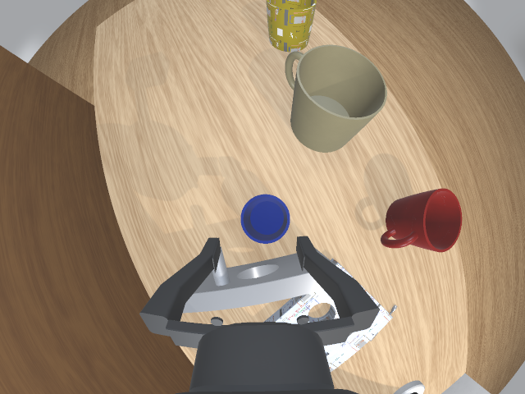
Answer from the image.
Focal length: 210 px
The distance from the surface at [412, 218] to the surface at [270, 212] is 177 mm.
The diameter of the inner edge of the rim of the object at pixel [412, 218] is 67 mm.
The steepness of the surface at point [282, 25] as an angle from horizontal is 89 deg.
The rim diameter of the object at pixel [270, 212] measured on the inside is 46 mm.
